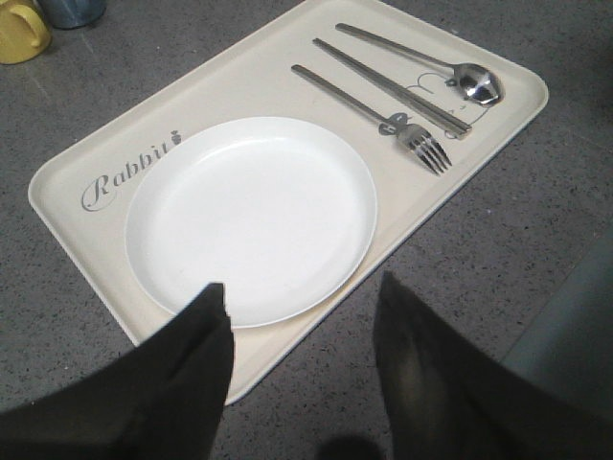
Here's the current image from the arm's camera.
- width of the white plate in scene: 18.3 cm
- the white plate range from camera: 36.5 cm
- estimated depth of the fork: 37.2 cm
